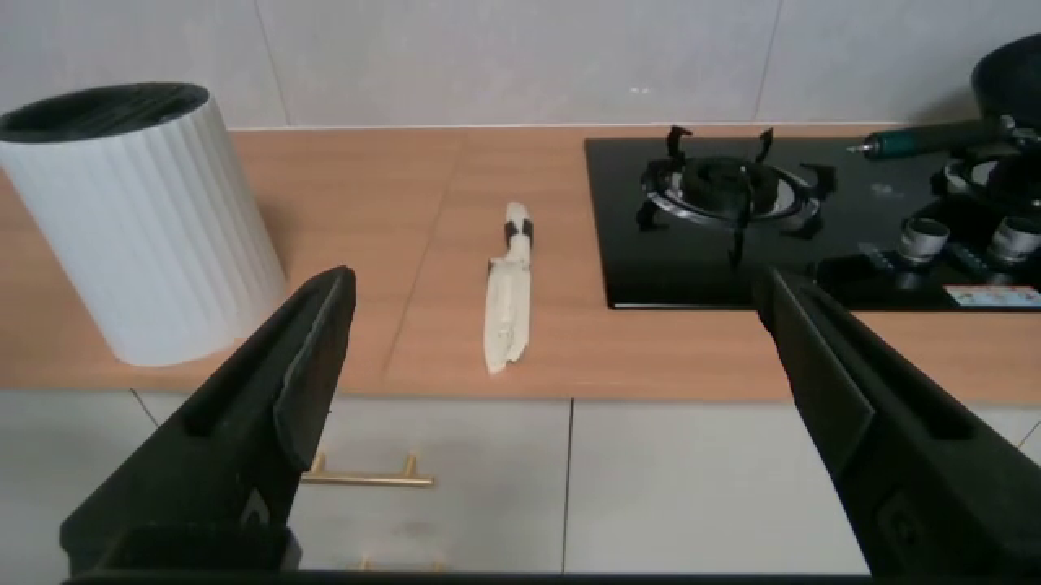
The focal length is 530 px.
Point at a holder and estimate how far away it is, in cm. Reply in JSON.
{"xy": [143, 220], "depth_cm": 38.1}
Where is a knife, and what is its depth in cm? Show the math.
Location: (509, 306)
Endpoints: (486, 287), (530, 289)
Size in pixels = sqrt((530 - 486)^2 + (289 - 287)^2) = 44 px
Physical size ≈ 4.3 cm
Distance = focal length * physical size / size in pixels = 530 * 4.3 / 44 = 51.8 cm
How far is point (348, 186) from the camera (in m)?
0.71
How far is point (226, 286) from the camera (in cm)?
44.8
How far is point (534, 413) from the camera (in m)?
0.47
